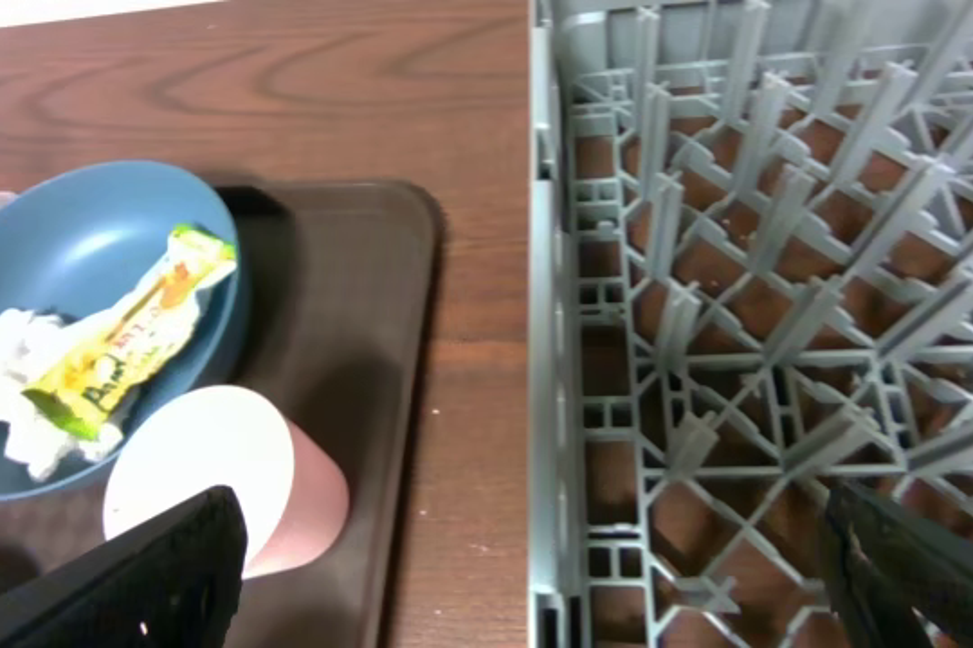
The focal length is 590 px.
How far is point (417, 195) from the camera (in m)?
0.37
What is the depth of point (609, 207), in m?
0.34
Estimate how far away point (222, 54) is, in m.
0.47
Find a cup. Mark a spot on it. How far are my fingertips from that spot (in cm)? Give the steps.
Where the fingertips would meet: pixel (519, 535), depth ~ 9.5 cm
Cup: pixel (220, 438), depth ~ 22.9 cm
Ahead = object depth - fingertip depth = 22.9 - 9.5 = 13.4 cm
Right of the fingertips ~ -11.8 cm
Down from the fingertips ~ 1.1 cm
Distance = sqrt(ahead**2 + right**2 + down**2) = sqrt(13.4**2 + (-11.8)**2 + 1.1**2) = 17.9 cm
